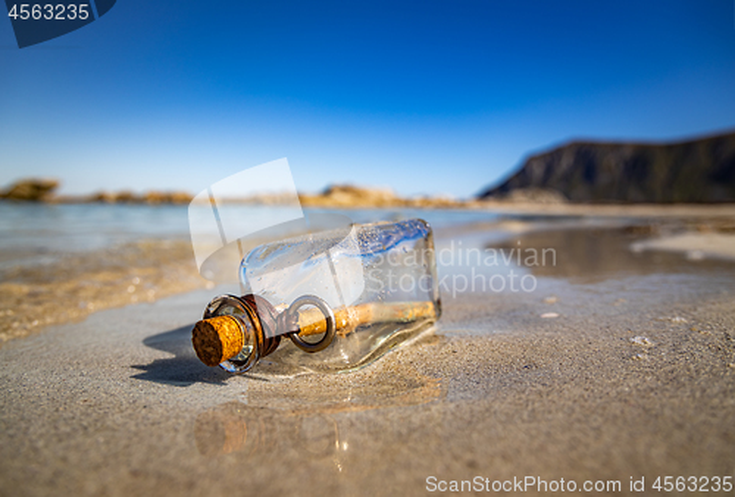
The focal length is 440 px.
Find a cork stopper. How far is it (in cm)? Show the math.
Position in the image: (216, 340)
Endpoints: (194, 349), (240, 330)
Span in the image = sqrt((240 - 194)^2 + (349 - 330)^2) = 50 px
Physical span: about 1.8 cm
Distance = focal length * physical span / span in the image = 440 * 1.8 / 50 = 15.8 cm
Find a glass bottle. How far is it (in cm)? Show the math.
Position in the image: (325, 299)
Endpoints: (196, 343), (434, 263)
Span in the image = sqrt((434 - 196)^2 + (343 - 263)^2) = 251 px
Physical span: about 11.3 cm
Distance = focal length * physical span / span in the image = 440 * 11.3 / 251 = 19.8 cm
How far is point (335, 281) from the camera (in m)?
0.199
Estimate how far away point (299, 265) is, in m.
0.200
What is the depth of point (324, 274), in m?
0.199
